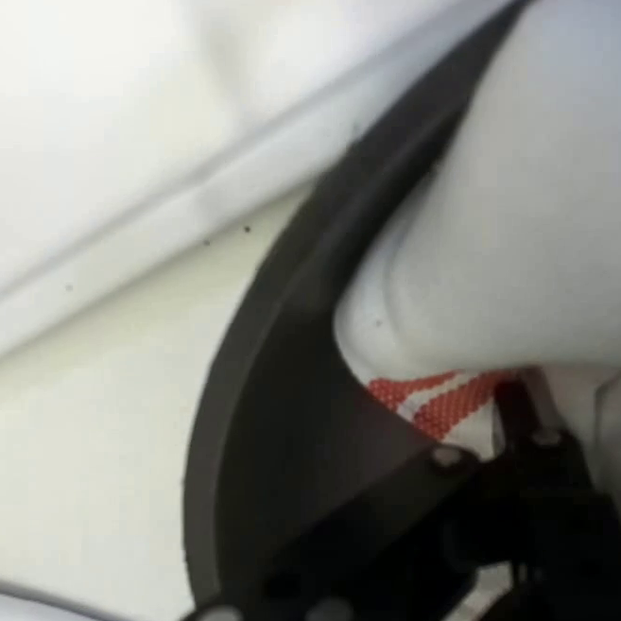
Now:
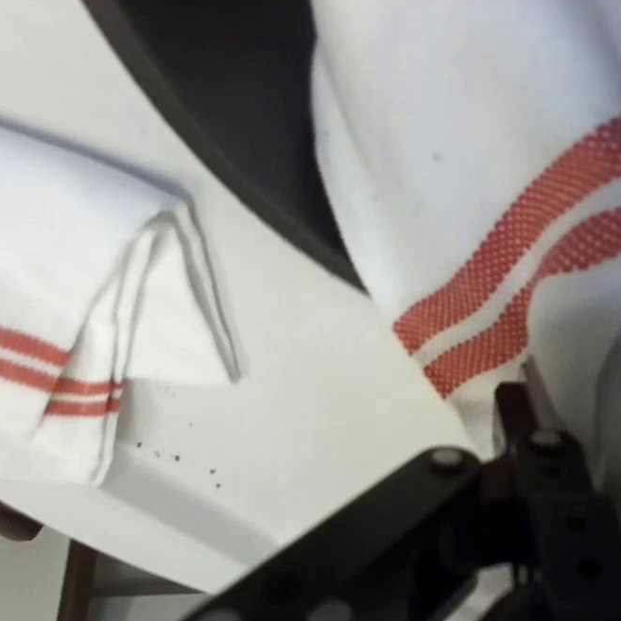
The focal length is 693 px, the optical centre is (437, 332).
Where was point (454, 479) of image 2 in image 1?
on the gripper
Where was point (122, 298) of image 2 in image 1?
out of view
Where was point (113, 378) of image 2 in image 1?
out of view
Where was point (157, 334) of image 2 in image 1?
out of view
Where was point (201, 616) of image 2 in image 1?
on the gripper
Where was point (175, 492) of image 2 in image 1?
out of view
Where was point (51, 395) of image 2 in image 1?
out of view
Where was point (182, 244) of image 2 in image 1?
out of view
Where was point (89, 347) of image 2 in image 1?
out of view
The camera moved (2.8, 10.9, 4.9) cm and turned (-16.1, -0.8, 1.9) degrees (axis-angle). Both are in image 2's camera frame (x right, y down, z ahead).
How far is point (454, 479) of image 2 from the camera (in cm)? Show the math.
Match in image 1: it moves with the camera, so can't triangulate
Estimated depth ≈ 11.3 cm
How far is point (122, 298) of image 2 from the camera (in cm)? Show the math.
Match in image 1: out of view, so can't triangulate
Estimated depth ≈ 29.0 cm
